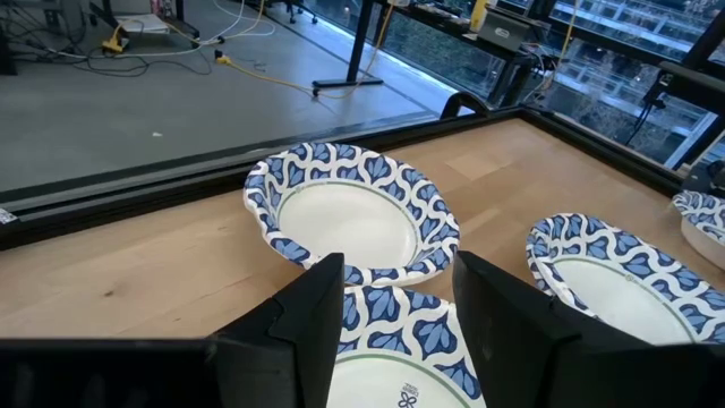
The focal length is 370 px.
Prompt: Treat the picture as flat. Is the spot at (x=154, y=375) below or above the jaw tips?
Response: In the picture, the spot at (x=154, y=375) is below the jaw tips.

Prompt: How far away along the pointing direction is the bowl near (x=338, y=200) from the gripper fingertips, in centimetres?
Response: Roughly 25 centimetres.

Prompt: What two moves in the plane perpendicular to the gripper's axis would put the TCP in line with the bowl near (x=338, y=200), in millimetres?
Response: Go 39 millimetres to the left and 62 millimetres down.

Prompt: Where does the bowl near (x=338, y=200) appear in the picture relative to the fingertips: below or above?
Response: In the picture, the bowl near (x=338, y=200) is above the fingertips.

